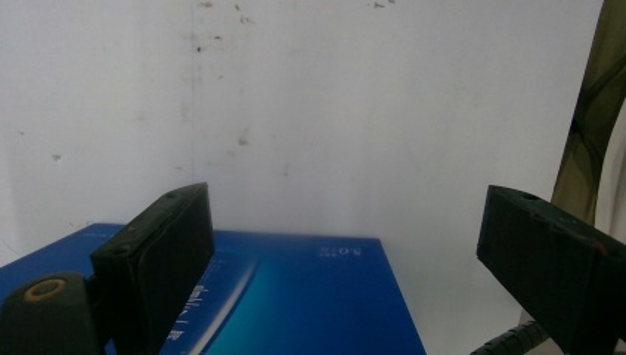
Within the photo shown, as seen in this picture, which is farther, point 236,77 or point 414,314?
point 414,314

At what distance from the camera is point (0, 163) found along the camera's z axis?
0.866ft

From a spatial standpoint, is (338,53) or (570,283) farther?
(338,53)

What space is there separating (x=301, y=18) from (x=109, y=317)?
0.228 meters

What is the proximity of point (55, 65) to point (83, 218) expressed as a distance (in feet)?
0.407

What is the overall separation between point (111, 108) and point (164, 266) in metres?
0.235

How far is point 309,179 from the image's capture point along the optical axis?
26.2 centimetres

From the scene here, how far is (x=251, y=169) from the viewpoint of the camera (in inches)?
10.27

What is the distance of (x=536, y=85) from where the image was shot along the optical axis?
0.244 meters

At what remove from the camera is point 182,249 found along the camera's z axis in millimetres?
78

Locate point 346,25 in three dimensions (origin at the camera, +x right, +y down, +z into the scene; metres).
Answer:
(0.024, -0.112, 0.236)

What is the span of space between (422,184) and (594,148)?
0.260m

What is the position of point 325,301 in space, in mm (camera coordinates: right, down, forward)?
(7, 70, 182)

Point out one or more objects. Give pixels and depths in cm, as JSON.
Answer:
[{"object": "blue carton", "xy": [310, 303], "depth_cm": 17.8}]

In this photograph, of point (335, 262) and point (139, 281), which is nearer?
point (139, 281)

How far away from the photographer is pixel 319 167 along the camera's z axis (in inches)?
10.23

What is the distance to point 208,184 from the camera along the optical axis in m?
0.265

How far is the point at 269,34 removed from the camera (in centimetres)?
23.8
